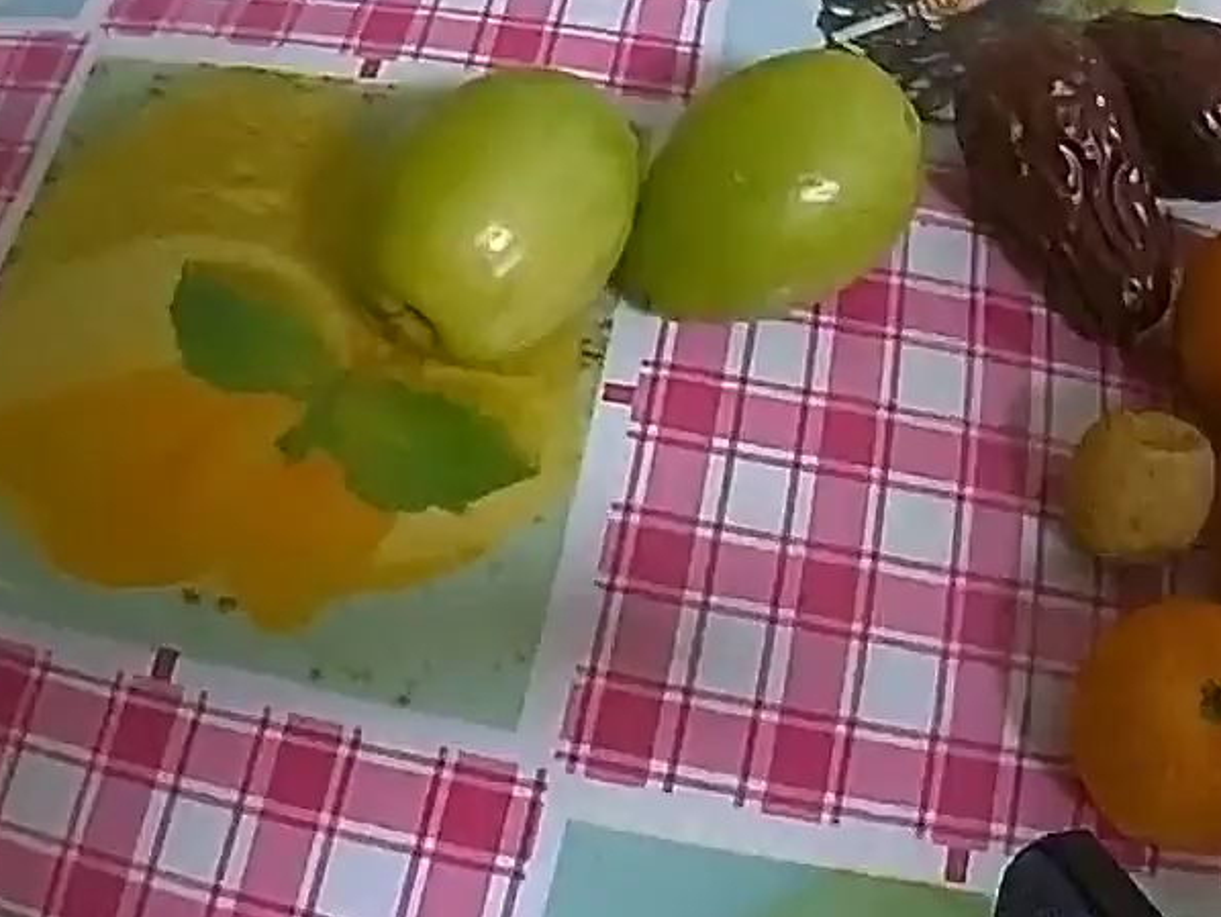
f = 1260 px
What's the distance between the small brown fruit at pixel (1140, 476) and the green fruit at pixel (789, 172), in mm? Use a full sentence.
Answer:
The real-world distance between the small brown fruit at pixel (1140, 476) and the green fruit at pixel (789, 172) is approximately 71 mm.
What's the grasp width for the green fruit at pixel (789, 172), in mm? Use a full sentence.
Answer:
Side to side, the width of the green fruit at pixel (789, 172) is about 40 mm.
